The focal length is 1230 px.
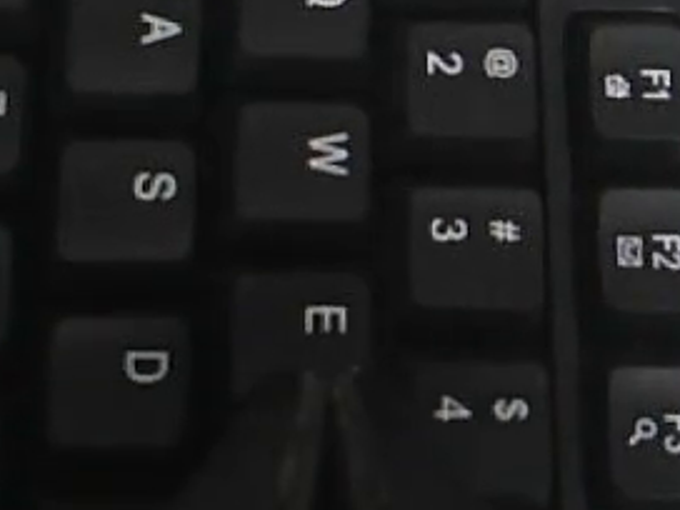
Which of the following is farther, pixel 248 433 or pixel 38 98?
pixel 38 98

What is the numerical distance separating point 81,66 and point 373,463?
0.061m

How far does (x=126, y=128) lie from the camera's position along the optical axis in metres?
0.134

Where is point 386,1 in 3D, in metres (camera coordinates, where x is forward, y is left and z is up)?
(0.138, -0.005, 0.029)

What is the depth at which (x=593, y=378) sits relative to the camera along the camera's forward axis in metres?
0.132

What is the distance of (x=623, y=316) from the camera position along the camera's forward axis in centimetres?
13.2

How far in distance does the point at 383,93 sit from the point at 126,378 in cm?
4.2

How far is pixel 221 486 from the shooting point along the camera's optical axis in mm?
92

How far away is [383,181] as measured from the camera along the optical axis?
0.135 meters

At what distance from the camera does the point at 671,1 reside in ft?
0.464

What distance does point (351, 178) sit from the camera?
0.436ft

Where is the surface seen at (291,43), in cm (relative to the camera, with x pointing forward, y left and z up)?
(13.5, 0.5, 2.3)

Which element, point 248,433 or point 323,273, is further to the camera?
point 323,273

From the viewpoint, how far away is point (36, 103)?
0.439 feet

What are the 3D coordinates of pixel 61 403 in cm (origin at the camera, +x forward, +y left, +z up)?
(12.7, 2.9, -1.5)

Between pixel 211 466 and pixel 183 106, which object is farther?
pixel 183 106

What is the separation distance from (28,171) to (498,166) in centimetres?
5.1

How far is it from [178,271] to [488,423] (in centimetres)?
3.6

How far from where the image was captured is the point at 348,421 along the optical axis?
0.104 metres
